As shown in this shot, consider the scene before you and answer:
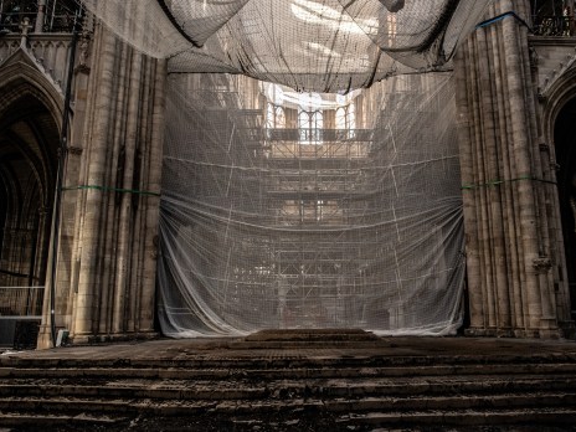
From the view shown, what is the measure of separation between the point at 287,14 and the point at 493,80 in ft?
23.4

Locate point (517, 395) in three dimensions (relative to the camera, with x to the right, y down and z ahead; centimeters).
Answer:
(222, 174, 425)

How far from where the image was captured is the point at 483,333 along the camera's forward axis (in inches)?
468

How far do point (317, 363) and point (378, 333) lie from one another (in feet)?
24.3

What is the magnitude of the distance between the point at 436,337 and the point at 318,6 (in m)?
8.33

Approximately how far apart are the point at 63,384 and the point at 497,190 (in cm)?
1129

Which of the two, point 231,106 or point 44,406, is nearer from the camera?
point 44,406

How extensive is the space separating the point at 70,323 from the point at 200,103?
274 inches

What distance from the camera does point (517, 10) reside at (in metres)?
13.3

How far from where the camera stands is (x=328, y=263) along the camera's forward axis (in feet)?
42.2

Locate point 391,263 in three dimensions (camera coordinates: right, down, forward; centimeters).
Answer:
(296, 136, 1279)

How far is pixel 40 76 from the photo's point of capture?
14342 millimetres

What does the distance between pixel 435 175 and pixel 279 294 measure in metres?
5.83

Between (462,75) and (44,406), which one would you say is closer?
(44,406)

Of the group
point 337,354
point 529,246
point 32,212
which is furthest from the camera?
point 32,212

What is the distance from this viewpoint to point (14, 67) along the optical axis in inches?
572

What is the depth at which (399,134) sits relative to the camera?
44.4 ft

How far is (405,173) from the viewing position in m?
13.3

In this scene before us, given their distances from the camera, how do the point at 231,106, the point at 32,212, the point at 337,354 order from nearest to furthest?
1. the point at 337,354
2. the point at 231,106
3. the point at 32,212

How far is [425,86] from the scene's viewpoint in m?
13.9

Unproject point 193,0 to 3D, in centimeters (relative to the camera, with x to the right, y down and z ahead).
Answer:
(-146, -333, 719)

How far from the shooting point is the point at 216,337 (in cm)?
1209

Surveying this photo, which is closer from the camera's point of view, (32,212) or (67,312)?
(67,312)
